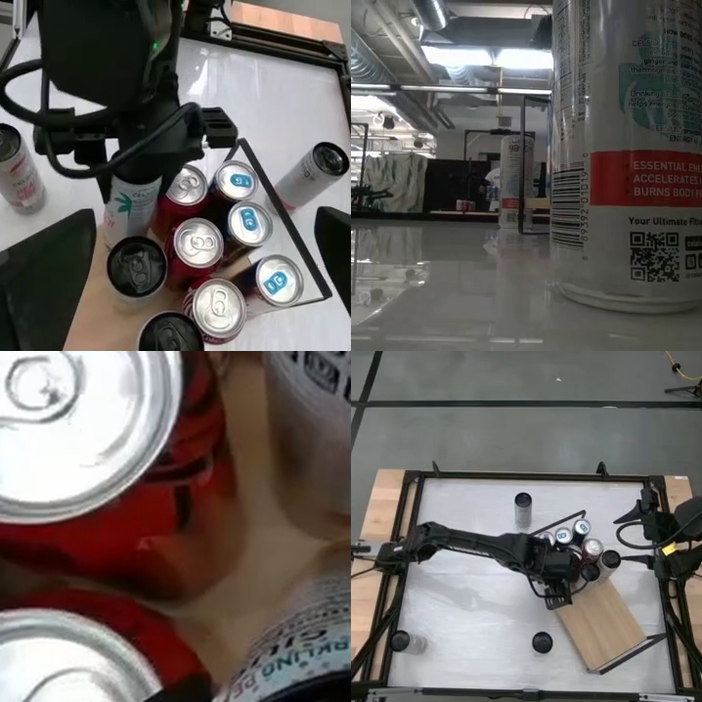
Input: Along the viewing direction, how far away is the spot at [52, 486] (mm)? Answer in JSON.
Output: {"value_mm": 120}
Input: Range to the spot at [99, 651] (mm)? Answer in JSON.
Output: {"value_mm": 111}
Input: What depth does the camera see the spot at [323, 443] at (mm)? Answer in JSON.
Output: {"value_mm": 133}
Input: in the picture how much farther away the spot at [245, 437] is than the spot at [164, 640]
(Unit: mm) Answer in JSON.
Output: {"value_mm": 122}
Input: depth from camera for the spot at [262, 623]
(Unit: mm) Answer in JSON.
Output: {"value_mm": 225}
Input: Give me the depth of the spot at [135, 511]. (Unit: mm) Answer in JSON.
Output: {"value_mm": 122}
